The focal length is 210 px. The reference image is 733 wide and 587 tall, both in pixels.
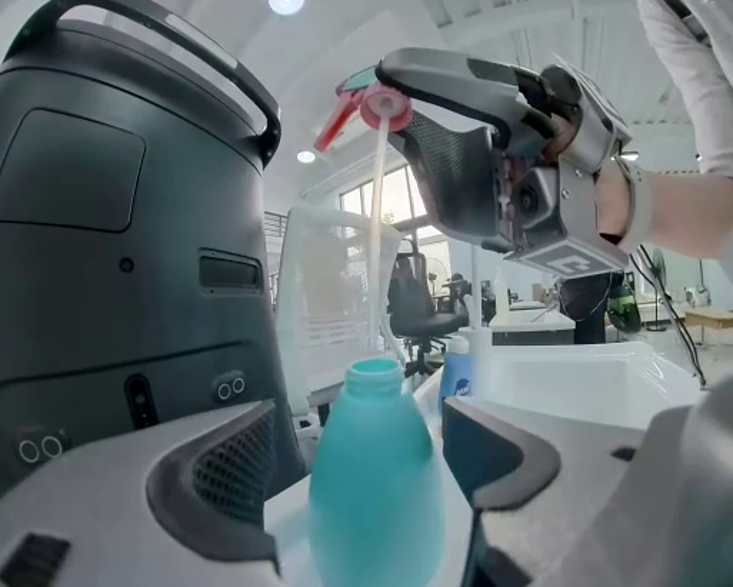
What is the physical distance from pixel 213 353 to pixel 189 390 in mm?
56

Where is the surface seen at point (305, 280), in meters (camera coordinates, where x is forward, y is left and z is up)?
(0.551, 0.161, 0.034)

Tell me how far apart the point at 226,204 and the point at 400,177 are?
6.087m

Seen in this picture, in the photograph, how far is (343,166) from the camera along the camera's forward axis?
558.4cm

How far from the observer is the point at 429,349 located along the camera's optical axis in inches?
57.95

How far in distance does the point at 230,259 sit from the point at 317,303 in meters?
0.327

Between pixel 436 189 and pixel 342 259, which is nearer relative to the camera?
pixel 436 189

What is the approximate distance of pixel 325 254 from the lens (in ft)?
1.870

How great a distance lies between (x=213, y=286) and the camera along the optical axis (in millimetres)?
248

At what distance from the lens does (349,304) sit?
0.680 meters

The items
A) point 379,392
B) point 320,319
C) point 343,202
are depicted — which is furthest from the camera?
point 343,202

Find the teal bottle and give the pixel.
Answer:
(375,507)

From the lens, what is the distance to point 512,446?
0.045 meters

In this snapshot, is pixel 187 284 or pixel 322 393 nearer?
pixel 187 284

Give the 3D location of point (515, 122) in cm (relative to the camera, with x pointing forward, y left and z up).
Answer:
(9.5, -8.9, 10.2)

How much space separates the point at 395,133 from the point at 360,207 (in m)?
6.771

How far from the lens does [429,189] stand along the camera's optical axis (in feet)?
0.470

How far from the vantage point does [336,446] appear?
2.54 inches
